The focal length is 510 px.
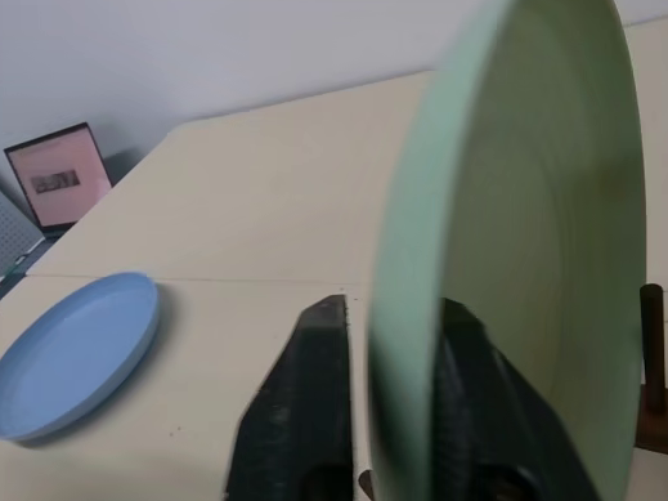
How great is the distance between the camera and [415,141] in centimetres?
8.0

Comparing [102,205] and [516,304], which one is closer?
[516,304]

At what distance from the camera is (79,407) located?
40.4 cm

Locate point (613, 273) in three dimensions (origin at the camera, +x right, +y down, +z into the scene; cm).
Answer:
(10.2, 0.9, 18.8)

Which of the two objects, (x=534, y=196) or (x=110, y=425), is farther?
(x=110, y=425)

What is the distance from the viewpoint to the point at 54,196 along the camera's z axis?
1155 millimetres

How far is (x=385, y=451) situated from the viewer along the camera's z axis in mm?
74

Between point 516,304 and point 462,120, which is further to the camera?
point 516,304

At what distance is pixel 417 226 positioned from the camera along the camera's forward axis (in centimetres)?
7.3

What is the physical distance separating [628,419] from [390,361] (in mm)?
160

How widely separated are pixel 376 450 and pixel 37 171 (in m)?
1.289

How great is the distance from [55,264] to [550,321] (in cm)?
69.7

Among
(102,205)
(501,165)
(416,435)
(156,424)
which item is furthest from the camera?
(102,205)

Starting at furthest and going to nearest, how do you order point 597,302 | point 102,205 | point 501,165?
point 102,205, point 597,302, point 501,165

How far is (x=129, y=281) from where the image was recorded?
0.525 m

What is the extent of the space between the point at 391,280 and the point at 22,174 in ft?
4.408

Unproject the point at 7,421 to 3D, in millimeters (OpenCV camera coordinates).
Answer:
(-280, 147, 431)

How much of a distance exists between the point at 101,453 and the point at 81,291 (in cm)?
21.1

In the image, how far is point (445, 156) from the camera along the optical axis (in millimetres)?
72

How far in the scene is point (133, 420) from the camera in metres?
0.399

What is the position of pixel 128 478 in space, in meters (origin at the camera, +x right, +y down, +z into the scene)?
(-0.146, 0.162, 0.358)

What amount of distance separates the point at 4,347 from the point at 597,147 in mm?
643

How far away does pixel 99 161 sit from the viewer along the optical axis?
3.359 ft
